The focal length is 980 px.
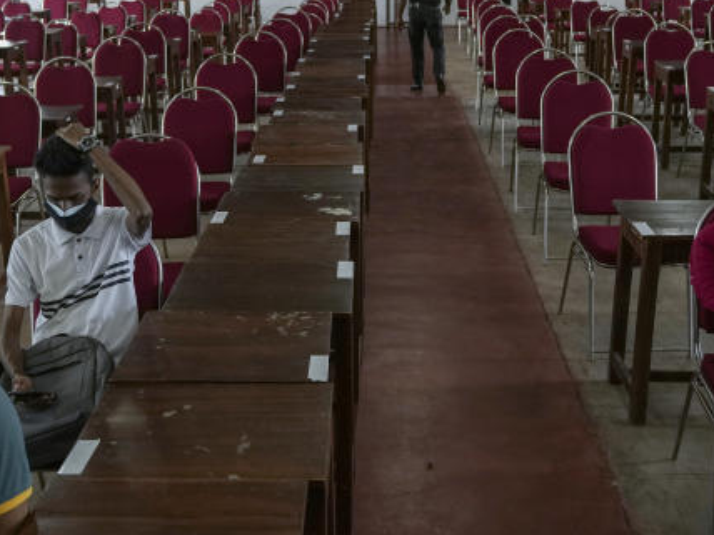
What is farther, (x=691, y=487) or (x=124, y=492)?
(x=691, y=487)

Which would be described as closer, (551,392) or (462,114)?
(551,392)

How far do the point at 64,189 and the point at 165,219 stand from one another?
147 cm

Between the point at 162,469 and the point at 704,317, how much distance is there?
237cm

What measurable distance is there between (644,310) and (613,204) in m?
1.01

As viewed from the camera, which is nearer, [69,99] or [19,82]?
[69,99]

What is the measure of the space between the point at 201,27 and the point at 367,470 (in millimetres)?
8996

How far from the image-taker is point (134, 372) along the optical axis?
2.57m

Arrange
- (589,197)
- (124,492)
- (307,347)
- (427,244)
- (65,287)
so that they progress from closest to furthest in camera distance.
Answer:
(124,492)
(307,347)
(65,287)
(589,197)
(427,244)

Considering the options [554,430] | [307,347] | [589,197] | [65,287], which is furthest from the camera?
[589,197]

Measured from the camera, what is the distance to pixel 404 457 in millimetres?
3752

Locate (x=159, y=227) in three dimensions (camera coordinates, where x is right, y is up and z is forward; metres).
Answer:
(-0.93, 0.19, 4.59)

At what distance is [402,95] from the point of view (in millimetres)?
11018

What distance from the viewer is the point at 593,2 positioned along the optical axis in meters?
12.5

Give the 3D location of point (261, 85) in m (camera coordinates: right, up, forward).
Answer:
(-0.84, 1.59, 8.47)

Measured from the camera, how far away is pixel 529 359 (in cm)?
455

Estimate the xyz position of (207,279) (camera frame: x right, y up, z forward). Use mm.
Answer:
(-497, -36, 3275)

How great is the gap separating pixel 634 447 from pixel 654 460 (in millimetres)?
111

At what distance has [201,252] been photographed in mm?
3546

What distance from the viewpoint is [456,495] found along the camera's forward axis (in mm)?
3505

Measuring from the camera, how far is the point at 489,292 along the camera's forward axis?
210 inches

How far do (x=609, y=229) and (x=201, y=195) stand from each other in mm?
2210

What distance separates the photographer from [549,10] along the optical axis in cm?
1367
